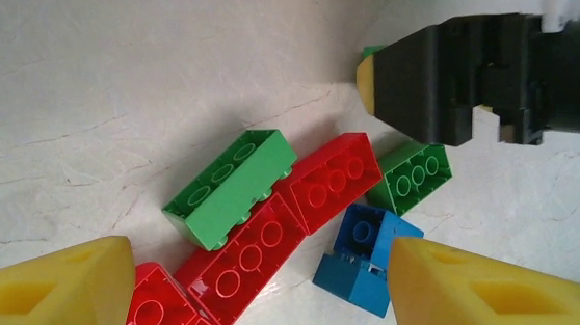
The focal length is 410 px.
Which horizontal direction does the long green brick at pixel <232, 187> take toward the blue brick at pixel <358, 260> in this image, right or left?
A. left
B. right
B
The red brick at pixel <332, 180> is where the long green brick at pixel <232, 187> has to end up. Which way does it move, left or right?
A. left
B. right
B
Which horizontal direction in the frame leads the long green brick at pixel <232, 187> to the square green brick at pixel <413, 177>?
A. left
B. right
B
